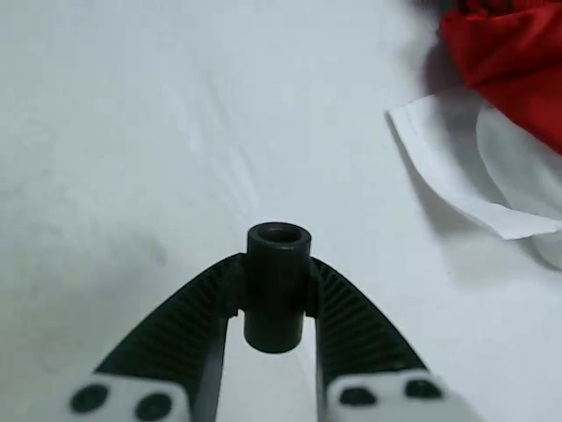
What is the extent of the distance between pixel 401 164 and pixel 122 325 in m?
0.197

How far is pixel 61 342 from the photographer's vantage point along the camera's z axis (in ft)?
0.753

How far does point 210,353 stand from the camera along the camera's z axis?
9.2 cm

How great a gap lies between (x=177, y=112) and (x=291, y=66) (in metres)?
0.082

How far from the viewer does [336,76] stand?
26.7 centimetres

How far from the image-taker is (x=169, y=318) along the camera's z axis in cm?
10.2

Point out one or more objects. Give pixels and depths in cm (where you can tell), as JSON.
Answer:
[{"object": "black sleeve", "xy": [278, 240]}, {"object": "red cloth", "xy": [514, 57], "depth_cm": 21.4}, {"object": "white sheet", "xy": [457, 188], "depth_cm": 25.1}]

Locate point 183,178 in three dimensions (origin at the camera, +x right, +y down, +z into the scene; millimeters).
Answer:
(-66, -21, 250)

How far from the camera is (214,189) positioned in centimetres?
25.0

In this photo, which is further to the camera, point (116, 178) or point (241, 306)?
point (116, 178)

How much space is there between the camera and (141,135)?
25.5cm

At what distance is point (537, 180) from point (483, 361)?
10.9cm

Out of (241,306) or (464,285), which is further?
(464,285)

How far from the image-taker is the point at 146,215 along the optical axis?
24.5 centimetres

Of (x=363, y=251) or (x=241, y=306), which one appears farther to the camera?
(x=363, y=251)

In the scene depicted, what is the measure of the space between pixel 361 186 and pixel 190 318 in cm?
17.2

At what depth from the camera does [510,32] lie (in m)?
0.211

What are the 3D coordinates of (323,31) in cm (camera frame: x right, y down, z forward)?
(2.4, -12.4, 27.3)
